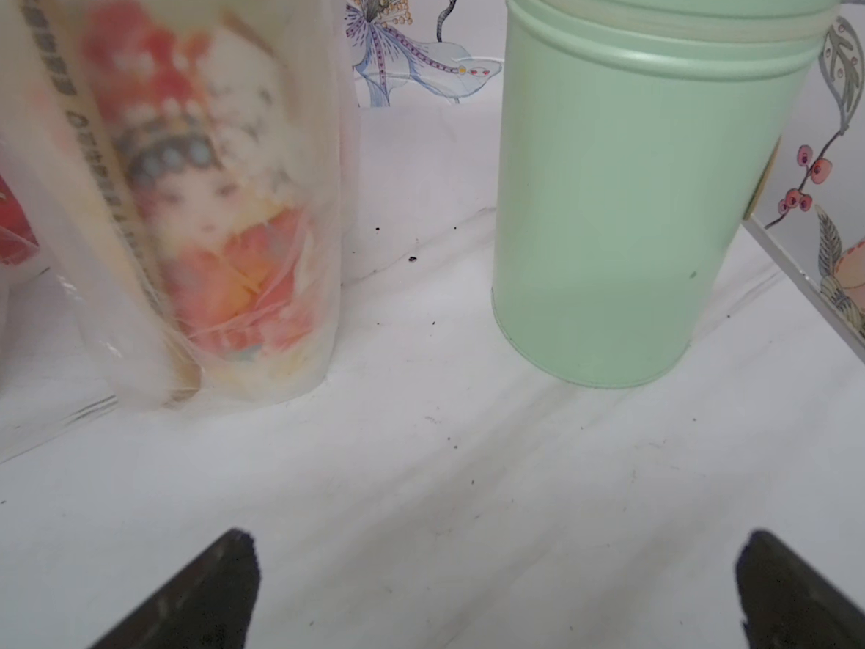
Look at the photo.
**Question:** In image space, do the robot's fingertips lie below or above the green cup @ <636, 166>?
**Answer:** below

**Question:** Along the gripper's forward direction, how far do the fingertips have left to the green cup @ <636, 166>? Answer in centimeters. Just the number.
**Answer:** 10.2

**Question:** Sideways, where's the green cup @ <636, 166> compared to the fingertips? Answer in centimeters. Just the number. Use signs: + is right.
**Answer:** 4.6

